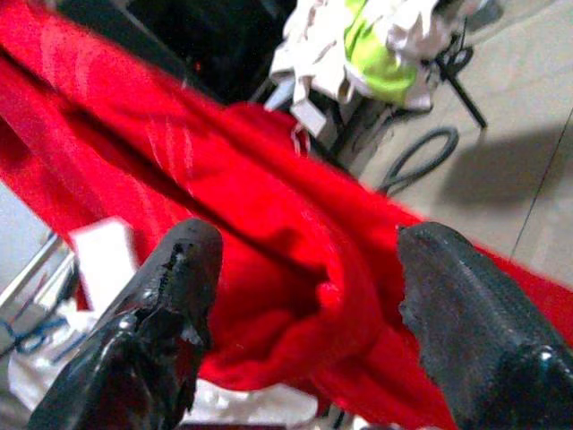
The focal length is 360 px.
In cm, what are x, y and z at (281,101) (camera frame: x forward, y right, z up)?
(84.9, -1.2, 26.1)

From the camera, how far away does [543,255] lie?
0.828 meters

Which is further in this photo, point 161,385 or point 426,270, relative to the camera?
point 426,270

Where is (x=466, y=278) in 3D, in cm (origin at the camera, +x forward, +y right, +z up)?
(7.0, 3.6, -1.3)

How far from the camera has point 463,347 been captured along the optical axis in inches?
2.63

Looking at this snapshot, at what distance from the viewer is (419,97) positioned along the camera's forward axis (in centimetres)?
58.6

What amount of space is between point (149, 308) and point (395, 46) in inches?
21.74

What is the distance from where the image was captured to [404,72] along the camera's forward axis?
0.551 meters

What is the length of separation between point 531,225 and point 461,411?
1004mm

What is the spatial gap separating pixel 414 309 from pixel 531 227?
0.984 meters

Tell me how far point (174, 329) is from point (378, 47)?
56.5 cm

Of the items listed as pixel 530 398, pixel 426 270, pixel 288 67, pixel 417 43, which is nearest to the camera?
pixel 530 398

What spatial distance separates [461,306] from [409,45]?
0.516m

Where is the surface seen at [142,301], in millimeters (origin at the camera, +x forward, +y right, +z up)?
(63, -26, -16)

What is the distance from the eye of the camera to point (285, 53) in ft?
2.625

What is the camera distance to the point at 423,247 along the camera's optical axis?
0.085m

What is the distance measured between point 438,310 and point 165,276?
5.8 centimetres

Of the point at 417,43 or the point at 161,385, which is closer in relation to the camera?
the point at 161,385

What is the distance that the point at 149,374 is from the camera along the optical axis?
0.060 metres

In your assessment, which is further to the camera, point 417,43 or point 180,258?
point 417,43

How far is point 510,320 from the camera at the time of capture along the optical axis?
0.060 meters

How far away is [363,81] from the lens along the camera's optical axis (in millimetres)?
579

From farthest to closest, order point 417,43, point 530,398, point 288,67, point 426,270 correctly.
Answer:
point 288,67, point 417,43, point 426,270, point 530,398
